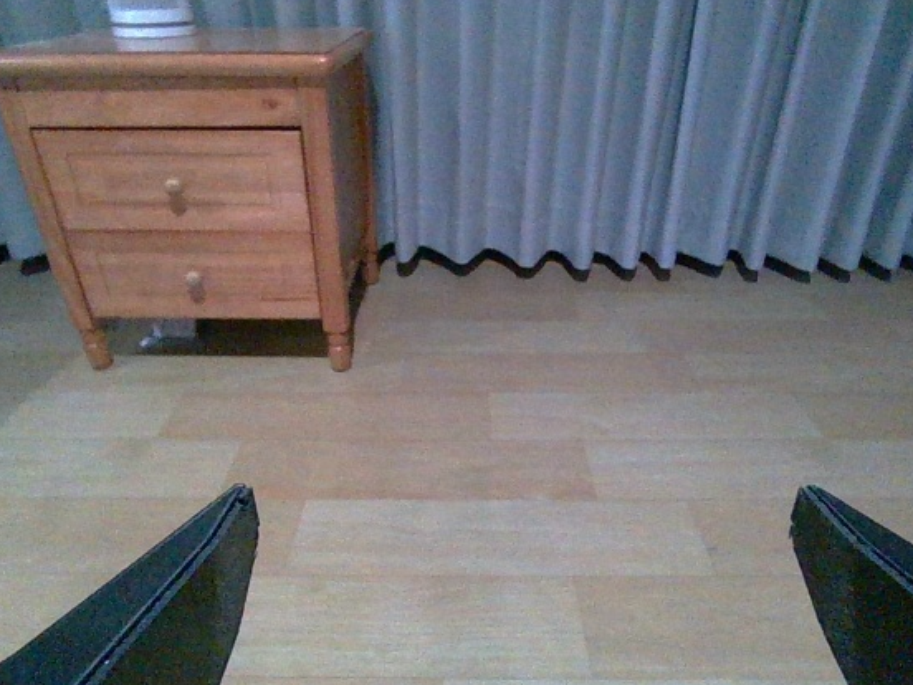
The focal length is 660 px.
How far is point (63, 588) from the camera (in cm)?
74.0
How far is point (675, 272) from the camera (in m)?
1.510
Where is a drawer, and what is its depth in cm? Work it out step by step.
Pixel: (174, 181)
Opposite edges: (48, 180), (303, 180)
Apparent span = 303 − 48 = 255 px
True span ≈ 36.4 cm
Distance from the camera = focal length × true span ÷ apparent span = 660 × 36.4 ÷ 255 = 94.2 cm
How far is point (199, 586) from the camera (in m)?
0.082
